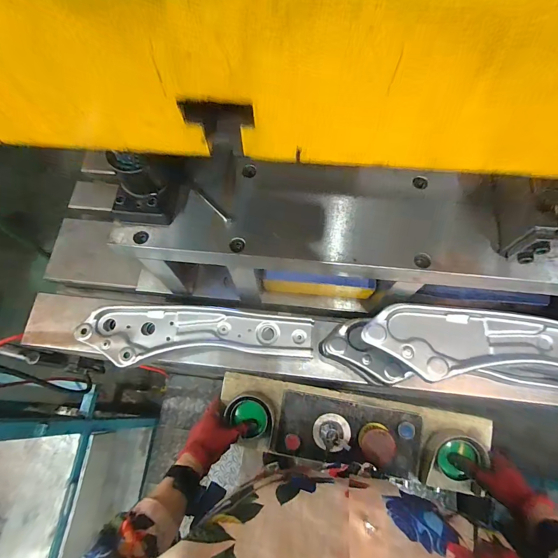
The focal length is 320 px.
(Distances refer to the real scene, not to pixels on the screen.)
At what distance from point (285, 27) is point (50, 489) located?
1128 millimetres

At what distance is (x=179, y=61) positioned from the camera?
0.522 ft

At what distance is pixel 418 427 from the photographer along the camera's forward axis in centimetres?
57.6

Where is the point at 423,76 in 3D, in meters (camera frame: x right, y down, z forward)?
(0.064, -0.089, 0.153)

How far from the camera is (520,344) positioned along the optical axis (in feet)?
1.643

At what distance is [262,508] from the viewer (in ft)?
0.806

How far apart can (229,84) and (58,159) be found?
5.818ft

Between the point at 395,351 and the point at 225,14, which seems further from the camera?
the point at 395,351

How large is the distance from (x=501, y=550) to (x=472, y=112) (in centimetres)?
29.7

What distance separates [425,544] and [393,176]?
0.432 m

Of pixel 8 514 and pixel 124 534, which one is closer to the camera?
pixel 124 534

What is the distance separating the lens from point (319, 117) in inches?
6.98

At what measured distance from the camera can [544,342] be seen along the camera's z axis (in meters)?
0.499

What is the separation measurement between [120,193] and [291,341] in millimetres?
360

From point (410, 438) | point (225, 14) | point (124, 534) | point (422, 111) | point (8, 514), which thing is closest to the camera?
point (225, 14)

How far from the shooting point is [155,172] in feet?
1.400

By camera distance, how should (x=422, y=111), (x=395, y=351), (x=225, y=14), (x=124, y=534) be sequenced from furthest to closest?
(x=395, y=351) → (x=124, y=534) → (x=422, y=111) → (x=225, y=14)

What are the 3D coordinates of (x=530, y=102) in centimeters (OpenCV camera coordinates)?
(11.7, -8.1, 16.1)

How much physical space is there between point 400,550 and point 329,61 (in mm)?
295

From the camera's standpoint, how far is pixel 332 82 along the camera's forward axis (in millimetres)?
160

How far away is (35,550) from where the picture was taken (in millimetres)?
754

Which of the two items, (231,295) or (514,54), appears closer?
(514,54)

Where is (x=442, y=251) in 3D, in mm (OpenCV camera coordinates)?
(234, -35, 473)
